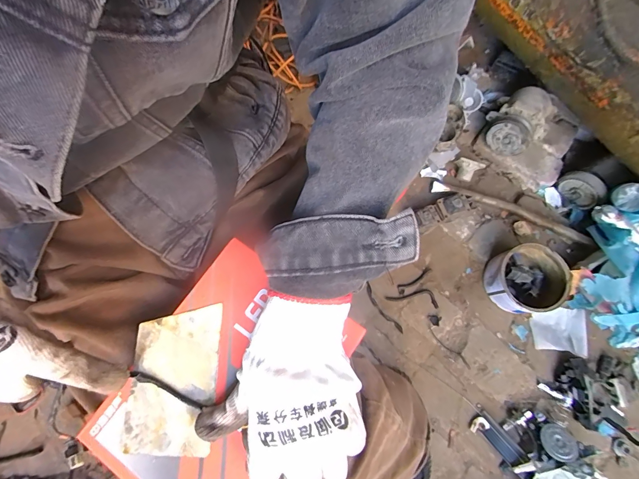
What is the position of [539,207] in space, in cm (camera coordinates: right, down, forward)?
(59.1, -8.7, 90.8)

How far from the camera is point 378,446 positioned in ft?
1.185

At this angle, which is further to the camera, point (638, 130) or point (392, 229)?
point (638, 130)

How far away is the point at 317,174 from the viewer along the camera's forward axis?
0.784 ft

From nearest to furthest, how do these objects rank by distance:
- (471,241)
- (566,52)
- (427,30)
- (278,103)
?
1. (427,30)
2. (278,103)
3. (566,52)
4. (471,241)

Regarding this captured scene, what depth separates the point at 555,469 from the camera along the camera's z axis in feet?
2.255

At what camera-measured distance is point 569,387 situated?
2.488 ft

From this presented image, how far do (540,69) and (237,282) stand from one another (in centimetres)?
86.2

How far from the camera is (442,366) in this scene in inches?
31.07

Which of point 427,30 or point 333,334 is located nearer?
point 427,30

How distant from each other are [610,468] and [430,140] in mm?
944

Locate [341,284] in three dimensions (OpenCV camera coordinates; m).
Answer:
(0.016, 0.032, 0.241)

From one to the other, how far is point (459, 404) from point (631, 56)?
77.8 centimetres

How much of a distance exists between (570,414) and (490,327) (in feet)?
0.777

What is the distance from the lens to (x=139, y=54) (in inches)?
6.02

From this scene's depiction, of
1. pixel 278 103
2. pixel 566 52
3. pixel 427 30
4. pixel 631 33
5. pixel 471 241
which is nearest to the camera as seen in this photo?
pixel 427 30

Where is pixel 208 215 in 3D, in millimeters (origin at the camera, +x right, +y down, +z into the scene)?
(-116, -25, 351)

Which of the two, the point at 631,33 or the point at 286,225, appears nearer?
the point at 286,225

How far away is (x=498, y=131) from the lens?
85.1cm

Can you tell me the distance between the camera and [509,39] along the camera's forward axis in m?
0.816

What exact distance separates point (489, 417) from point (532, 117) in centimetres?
72.0

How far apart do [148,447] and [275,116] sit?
13.47 inches

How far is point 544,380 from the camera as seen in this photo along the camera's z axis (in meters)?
0.781
